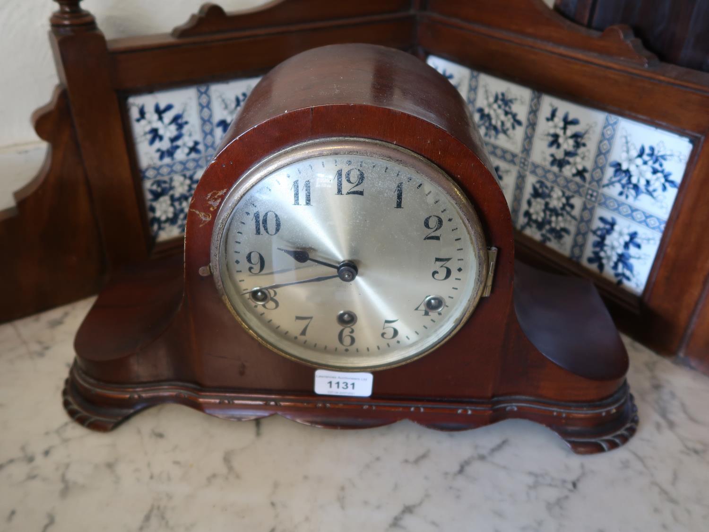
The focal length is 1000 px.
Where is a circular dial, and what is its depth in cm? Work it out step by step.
Position in the image: (350, 253)
Edges: (213, 238), (483, 270)
Size in pixels = √((483 − 213)² + (270 − 238)²) = 272 px
Real size ≈ 19.0 cm
Distance = focal length × real size ÷ size in pixels = 1000 × 19.0 ÷ 272 = 69.9 cm
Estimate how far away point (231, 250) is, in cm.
70.4
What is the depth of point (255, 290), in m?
0.717
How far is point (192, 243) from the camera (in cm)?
70.5
